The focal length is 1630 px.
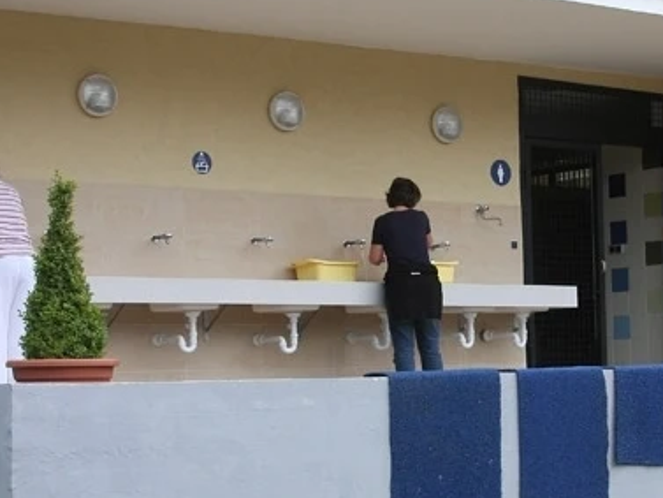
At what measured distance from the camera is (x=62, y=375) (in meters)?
7.81

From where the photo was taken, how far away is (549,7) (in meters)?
11.4

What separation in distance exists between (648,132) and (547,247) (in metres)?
1.35

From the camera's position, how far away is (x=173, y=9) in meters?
11.3

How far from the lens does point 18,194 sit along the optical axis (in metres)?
10.7

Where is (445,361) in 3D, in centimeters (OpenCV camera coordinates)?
(91, 89, 1292)

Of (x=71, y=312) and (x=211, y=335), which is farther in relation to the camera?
(x=211, y=335)

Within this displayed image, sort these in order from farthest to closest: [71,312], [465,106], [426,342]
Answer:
1. [465,106]
2. [426,342]
3. [71,312]

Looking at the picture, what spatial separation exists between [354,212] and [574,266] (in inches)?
114

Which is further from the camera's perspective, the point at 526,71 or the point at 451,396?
the point at 526,71

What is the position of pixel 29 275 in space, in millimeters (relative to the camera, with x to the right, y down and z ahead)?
(-1766, 156, 9752)

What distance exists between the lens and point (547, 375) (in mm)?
9254

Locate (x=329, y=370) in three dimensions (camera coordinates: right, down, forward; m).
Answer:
(-0.01, 0.91, 12.20)

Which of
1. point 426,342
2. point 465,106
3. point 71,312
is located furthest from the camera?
point 465,106

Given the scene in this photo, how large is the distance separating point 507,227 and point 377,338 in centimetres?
175

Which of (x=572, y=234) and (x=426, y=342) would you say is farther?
(x=572, y=234)

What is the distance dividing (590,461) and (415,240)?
7.45 feet

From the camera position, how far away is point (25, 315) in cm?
806

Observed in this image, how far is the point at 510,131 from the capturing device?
13419mm

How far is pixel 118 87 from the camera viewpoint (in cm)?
1151

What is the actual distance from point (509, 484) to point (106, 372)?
244 centimetres

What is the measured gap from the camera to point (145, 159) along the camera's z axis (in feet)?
38.0

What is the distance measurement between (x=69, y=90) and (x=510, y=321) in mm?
4068
